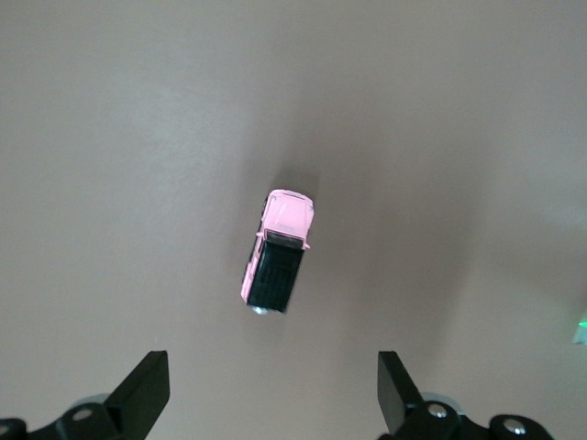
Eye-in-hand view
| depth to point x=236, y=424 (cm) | 43.5 |
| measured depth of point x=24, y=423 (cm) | 9.9 |
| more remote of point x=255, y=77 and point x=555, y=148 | point x=555, y=148 |
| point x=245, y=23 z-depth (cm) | 35.3 |
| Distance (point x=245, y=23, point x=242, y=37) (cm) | 1.3 |
